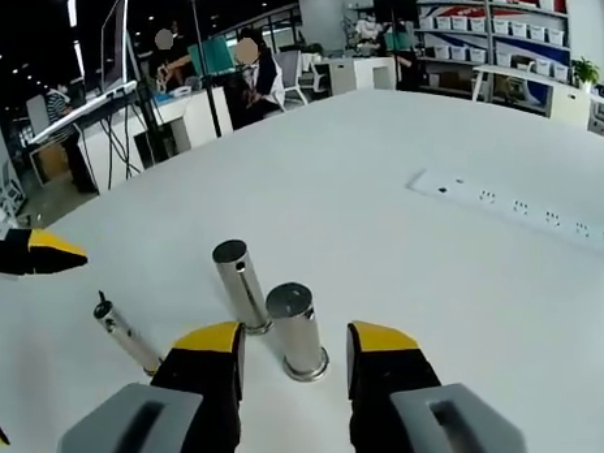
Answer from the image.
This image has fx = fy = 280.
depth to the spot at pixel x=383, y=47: 132.0 in
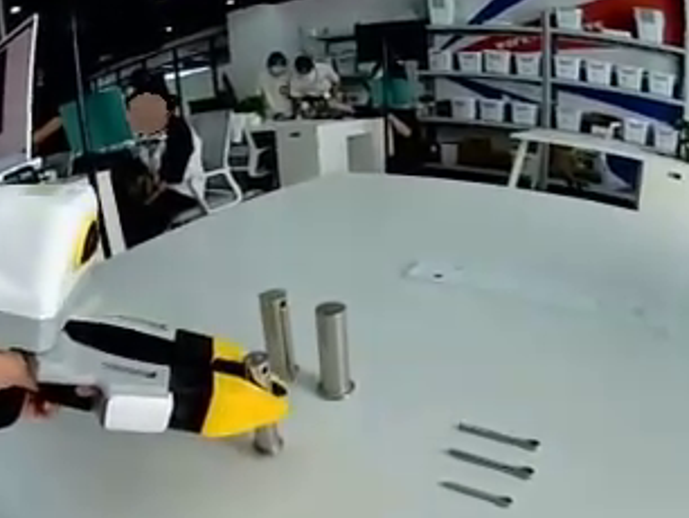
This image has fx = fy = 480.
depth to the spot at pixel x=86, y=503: 8.7 in
